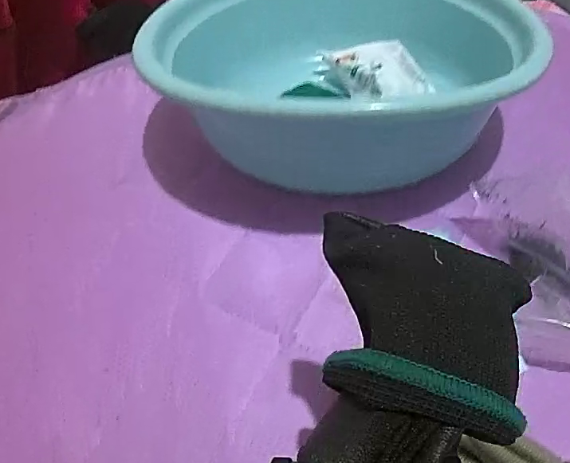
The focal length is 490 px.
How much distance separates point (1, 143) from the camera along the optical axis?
40.7 cm

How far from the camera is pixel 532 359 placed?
0.22m

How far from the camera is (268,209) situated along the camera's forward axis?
1.009ft

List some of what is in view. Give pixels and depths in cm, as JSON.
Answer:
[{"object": "purple table", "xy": [52, 354], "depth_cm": 25.2}, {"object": "black glove", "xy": [418, 306], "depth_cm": 11.8}]

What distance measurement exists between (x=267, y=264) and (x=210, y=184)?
3.28 inches

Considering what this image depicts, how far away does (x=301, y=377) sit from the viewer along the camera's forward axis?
22.9 cm

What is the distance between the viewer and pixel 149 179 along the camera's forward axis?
0.34 m

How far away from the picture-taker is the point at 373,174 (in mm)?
277

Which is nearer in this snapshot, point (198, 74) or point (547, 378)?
point (547, 378)

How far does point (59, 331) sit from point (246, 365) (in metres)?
0.12

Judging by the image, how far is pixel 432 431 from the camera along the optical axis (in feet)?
0.34

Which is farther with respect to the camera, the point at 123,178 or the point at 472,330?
the point at 123,178

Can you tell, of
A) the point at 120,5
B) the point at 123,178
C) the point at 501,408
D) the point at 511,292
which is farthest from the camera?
the point at 120,5

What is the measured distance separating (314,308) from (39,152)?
0.944 ft

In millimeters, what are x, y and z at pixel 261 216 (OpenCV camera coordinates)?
(-14, -10, 305)

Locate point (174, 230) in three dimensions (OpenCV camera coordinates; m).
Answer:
(-0.069, -0.002, 0.304)

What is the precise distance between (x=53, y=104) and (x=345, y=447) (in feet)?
1.48

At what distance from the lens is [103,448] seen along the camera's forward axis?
21.3 centimetres
